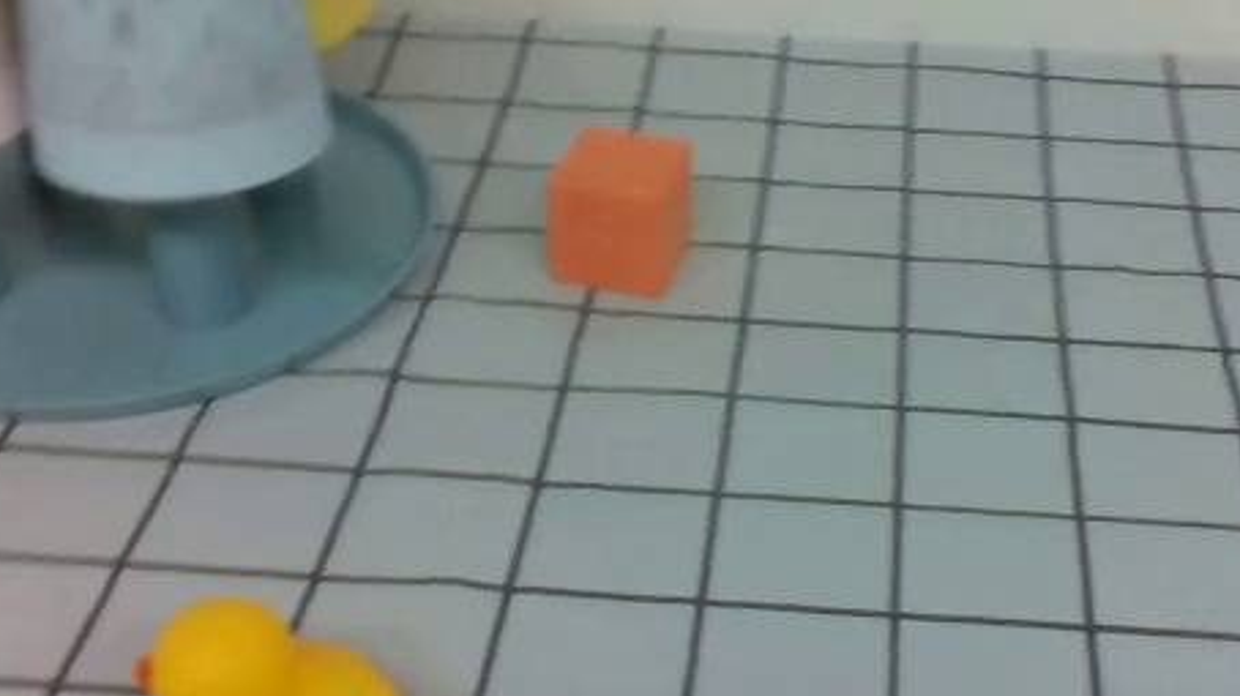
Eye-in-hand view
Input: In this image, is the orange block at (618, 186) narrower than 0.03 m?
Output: nope
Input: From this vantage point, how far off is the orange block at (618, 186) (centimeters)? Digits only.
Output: 47.1
